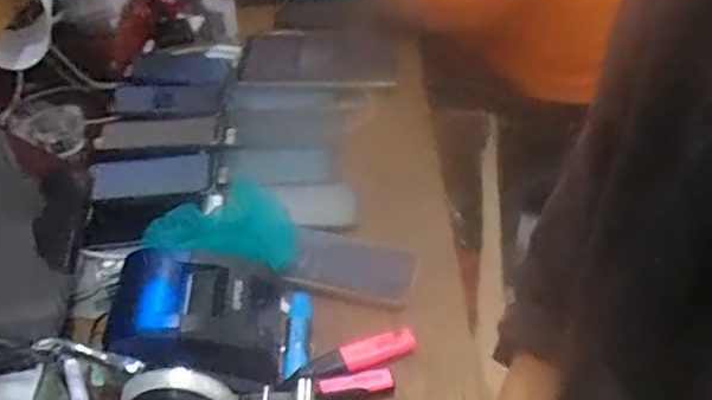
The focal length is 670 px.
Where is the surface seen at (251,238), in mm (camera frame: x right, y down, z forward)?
(-113, 42, 724)

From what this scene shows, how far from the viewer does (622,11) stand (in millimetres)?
274

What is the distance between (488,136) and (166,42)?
0.569 meters

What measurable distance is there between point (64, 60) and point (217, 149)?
261 millimetres

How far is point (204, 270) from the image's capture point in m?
0.650

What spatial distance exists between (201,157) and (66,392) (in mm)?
366

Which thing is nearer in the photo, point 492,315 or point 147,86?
point 492,315

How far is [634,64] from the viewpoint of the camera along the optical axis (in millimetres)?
267

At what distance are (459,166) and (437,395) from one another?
44.6 cm

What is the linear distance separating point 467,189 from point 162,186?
17.88 inches

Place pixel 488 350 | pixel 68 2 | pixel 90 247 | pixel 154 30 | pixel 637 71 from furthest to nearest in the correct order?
pixel 154 30 > pixel 68 2 > pixel 488 350 > pixel 90 247 > pixel 637 71

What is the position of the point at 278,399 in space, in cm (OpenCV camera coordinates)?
(-6.2, 16.1, 53.7)

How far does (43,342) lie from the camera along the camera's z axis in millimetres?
577

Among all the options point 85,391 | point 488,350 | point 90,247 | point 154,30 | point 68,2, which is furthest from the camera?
point 154,30

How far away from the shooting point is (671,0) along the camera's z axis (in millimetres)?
254

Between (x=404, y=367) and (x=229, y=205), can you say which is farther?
(x=229, y=205)

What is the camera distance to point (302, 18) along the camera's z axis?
3.844 feet

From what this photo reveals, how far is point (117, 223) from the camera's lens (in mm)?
794

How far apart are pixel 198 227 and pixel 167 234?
1.60 inches

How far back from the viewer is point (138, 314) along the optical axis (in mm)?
612

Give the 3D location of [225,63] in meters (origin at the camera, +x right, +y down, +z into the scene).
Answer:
(-0.207, -0.217, 1.059)

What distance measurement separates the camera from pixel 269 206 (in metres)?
0.788

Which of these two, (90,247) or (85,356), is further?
(90,247)
